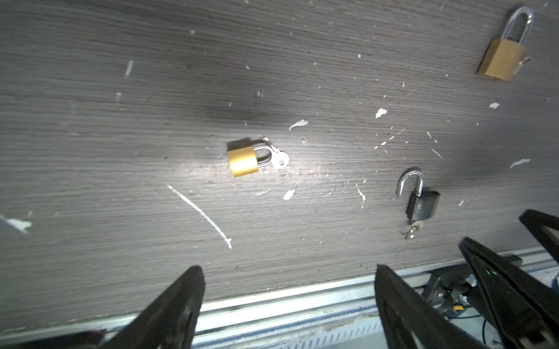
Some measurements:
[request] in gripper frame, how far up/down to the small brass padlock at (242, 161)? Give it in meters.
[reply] 0.026 meters up
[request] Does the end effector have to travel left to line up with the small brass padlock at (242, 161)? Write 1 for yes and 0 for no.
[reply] 1
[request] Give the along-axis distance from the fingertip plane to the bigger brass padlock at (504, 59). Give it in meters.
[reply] roughly 0.130 meters
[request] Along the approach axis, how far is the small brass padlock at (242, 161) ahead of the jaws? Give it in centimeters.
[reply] roughly 7.0 centimeters
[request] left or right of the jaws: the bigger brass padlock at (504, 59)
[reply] right
